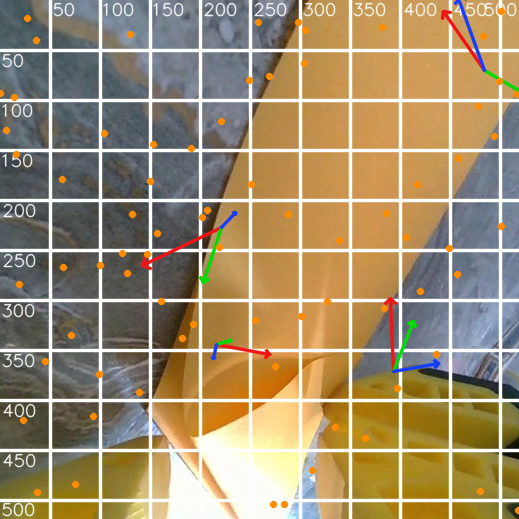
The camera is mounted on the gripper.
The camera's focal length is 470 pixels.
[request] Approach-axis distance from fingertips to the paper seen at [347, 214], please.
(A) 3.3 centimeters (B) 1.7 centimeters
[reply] A
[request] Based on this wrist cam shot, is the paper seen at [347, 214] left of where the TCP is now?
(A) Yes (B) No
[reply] B
